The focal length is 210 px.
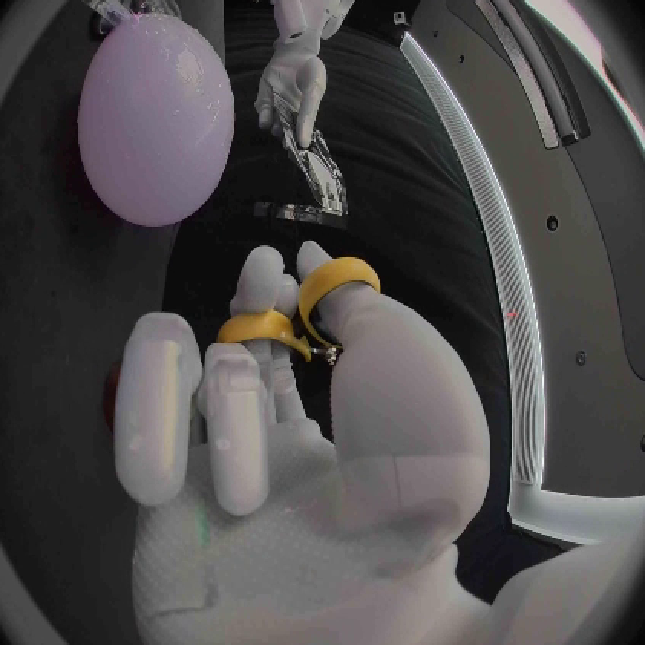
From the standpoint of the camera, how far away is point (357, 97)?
1072 millimetres

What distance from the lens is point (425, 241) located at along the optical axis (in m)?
0.970

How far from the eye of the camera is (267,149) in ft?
2.673

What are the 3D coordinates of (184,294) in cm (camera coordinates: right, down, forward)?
(-47.6, -7.8, 61.4)

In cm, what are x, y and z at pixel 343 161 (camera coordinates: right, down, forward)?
(11.4, -64.4, 91.5)

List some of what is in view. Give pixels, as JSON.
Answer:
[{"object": "yellow handles", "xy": [340, 276]}, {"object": "packet", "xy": [325, 180]}]

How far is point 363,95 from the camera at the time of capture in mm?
1096

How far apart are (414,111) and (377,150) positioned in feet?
2.480

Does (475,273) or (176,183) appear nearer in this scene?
(176,183)

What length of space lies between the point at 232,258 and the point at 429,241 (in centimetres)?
95.3

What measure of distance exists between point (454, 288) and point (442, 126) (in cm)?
130.3

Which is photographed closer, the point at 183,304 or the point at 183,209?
the point at 183,209

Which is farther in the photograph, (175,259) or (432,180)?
(432,180)

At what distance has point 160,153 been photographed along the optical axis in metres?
0.109

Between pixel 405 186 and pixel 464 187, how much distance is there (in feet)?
2.203

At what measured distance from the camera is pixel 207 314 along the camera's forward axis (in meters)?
0.624

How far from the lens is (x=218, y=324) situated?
2.057 feet

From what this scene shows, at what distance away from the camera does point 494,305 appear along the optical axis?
1063mm
